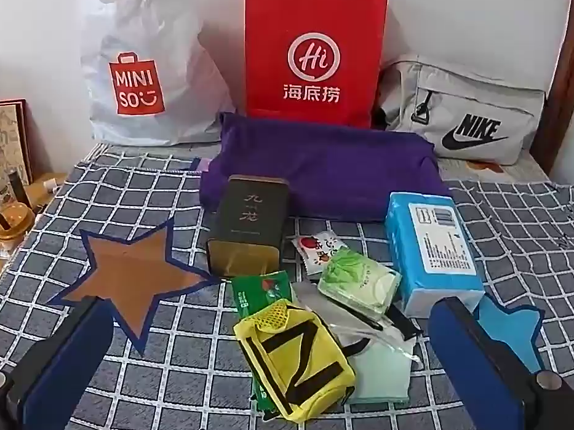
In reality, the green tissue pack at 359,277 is eight centimetres wide.
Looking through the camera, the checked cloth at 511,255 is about forty-five centimetres away.
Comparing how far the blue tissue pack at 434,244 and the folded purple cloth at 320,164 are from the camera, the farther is the folded purple cloth.
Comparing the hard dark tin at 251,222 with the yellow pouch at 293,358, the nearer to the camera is the yellow pouch.
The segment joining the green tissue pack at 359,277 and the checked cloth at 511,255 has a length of twenty-six centimetres.
